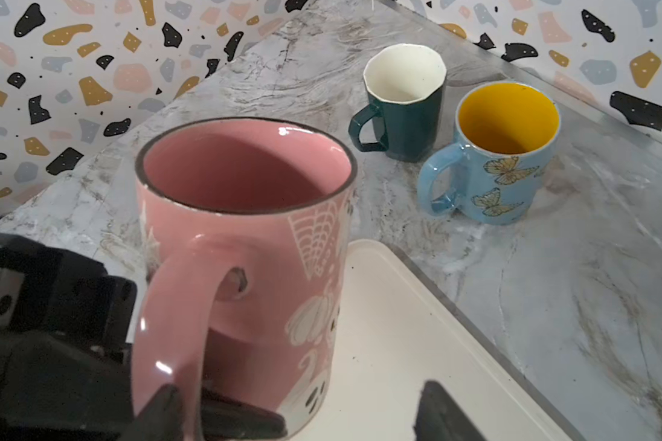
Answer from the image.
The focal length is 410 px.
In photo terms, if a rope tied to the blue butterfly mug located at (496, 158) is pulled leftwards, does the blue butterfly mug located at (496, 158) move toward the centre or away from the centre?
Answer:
Toward the centre
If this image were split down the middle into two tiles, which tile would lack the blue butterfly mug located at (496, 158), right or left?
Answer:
Left
